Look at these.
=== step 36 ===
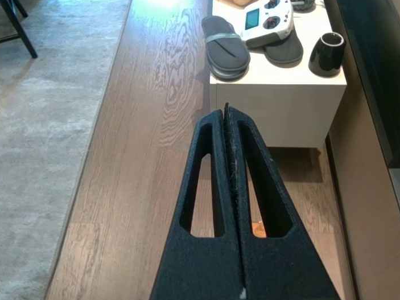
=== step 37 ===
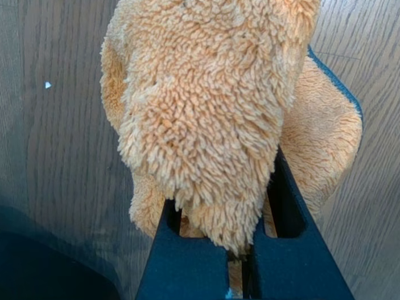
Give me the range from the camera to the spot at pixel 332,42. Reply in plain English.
Roughly 0.40 metres.
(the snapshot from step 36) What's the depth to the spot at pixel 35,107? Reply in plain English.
That's 1.53 metres.
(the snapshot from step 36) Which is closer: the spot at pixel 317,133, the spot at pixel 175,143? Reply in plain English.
The spot at pixel 317,133 sits closer.
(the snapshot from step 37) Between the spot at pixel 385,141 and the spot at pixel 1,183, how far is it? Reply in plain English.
Around 0.50 metres.
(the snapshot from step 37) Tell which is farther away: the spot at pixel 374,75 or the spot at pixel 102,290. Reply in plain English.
That would be the spot at pixel 102,290.
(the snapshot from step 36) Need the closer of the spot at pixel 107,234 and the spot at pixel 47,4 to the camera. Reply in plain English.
The spot at pixel 107,234 is the nearer one.
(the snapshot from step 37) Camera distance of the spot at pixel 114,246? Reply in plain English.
The camera is 0.54 metres from the spot at pixel 114,246.
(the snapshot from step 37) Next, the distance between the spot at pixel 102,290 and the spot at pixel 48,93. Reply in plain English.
My estimate is 0.27 metres.
